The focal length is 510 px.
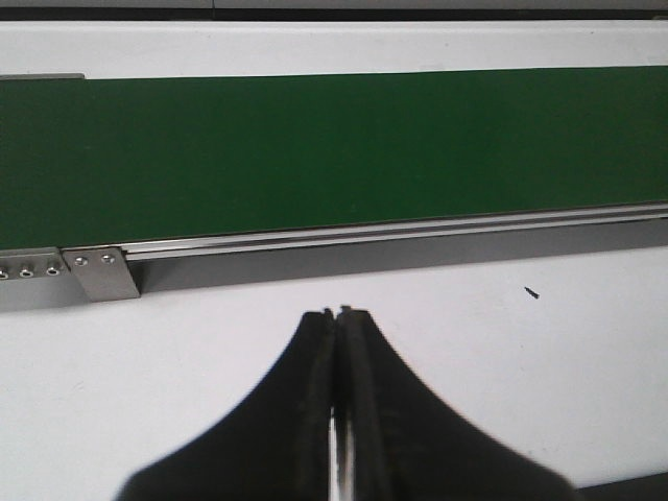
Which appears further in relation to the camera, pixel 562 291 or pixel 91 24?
pixel 91 24

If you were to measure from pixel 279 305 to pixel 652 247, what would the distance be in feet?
1.079

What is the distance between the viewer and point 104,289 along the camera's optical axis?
0.353m

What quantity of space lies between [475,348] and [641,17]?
1.764 ft

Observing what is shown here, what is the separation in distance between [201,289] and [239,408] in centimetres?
31.7

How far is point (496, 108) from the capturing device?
42.3 centimetres

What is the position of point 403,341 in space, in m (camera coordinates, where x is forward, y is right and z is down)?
(0.377, 0.050, 0.084)

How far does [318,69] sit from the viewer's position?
53.1 cm

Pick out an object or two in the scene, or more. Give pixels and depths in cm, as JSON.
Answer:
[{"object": "white table", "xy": [522, 355], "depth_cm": 38.0}]

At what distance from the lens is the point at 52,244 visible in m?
0.312

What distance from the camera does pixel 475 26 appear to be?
60.1 cm

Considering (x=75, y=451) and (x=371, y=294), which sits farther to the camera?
(x=371, y=294)

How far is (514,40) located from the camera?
59.4cm

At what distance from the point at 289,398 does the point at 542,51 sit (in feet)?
1.993

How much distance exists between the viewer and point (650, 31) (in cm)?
63.6

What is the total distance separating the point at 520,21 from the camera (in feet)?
2.023

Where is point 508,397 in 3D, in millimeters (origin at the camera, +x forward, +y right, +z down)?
(362, 122, 119)

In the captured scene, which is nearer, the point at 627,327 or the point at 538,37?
the point at 627,327
